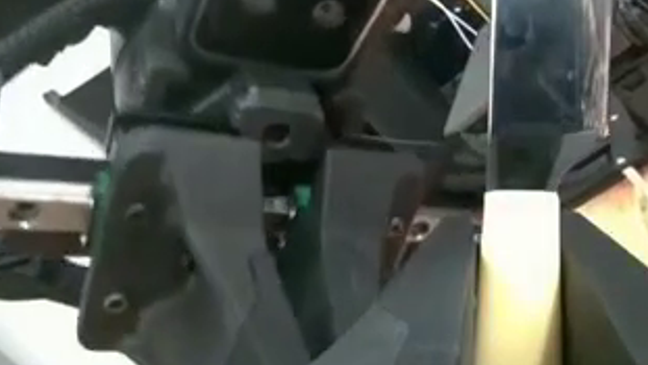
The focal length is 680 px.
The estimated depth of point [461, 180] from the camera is 203 millimeters.
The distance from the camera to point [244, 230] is 150 millimeters.
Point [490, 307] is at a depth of 87 millimeters.
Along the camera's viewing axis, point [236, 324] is 137 millimeters out.
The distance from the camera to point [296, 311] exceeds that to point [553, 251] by 77 millimeters.
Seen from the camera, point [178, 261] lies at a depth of 164 millimeters.
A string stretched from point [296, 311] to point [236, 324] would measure 29 millimeters.
